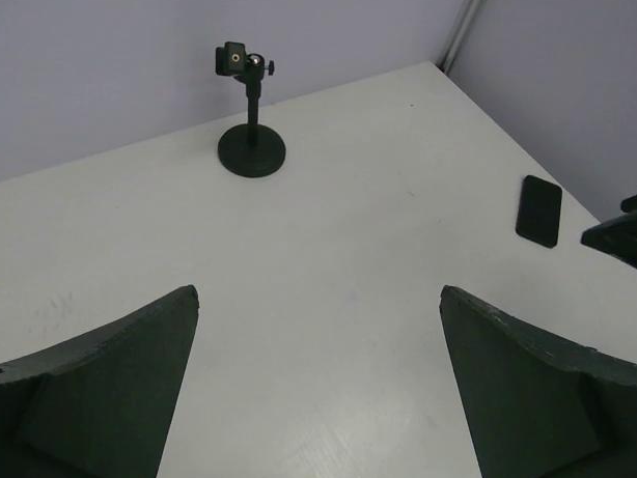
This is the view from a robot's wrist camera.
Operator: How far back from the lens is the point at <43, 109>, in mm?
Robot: 537 mm
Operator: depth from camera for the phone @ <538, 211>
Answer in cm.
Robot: 70.2 cm
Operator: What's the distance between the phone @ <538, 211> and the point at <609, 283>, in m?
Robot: 0.159 m
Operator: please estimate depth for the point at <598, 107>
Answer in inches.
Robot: 27.7 in
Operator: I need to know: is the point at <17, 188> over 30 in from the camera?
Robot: no
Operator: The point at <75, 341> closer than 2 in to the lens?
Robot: no
